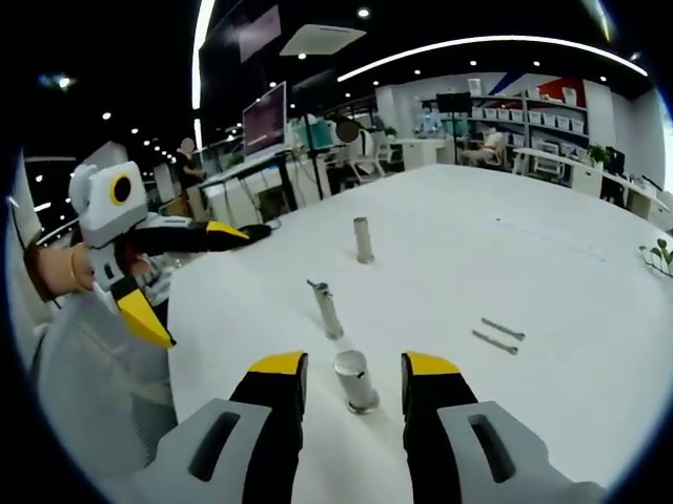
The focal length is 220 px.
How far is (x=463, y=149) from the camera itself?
3854mm

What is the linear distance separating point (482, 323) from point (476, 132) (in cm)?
556.3

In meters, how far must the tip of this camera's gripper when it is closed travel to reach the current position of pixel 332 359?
0.075

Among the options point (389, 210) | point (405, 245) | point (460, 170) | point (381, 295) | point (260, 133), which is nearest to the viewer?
point (381, 295)

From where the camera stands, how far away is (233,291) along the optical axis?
31.5 cm

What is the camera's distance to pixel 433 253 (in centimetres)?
31.5

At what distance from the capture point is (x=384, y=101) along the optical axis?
16.164ft

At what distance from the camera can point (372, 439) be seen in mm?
119

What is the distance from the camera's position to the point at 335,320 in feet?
0.669

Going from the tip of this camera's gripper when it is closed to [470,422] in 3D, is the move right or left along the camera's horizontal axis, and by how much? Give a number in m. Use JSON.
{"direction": "right", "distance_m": 0.035}

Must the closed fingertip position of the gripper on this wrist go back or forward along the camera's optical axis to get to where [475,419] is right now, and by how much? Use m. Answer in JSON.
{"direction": "back", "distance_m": 0.077}

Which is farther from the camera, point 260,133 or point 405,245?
point 260,133

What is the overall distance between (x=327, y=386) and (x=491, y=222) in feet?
1.327

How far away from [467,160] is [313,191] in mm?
3439

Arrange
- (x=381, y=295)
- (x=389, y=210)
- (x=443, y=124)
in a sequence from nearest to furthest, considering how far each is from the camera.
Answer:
(x=381, y=295) < (x=389, y=210) < (x=443, y=124)

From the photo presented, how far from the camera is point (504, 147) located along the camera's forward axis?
11.142 feet

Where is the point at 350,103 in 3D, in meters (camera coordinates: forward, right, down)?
(5.183, 0.089, -4.280)

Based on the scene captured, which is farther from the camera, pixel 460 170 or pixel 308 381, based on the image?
pixel 460 170

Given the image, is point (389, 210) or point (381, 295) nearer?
point (381, 295)

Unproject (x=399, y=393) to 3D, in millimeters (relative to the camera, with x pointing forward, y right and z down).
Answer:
(149, 41, 108)

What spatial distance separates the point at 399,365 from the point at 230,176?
0.578m

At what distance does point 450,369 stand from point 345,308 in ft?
0.573

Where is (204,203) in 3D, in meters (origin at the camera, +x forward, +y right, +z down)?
(3.003, -2.309, -0.861)

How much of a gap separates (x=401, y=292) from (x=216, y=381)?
0.230 metres

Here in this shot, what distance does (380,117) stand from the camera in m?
5.226

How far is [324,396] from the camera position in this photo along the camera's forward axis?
0.516 ft

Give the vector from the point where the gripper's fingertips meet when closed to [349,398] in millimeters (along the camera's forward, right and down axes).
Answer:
(8, -3, 38)
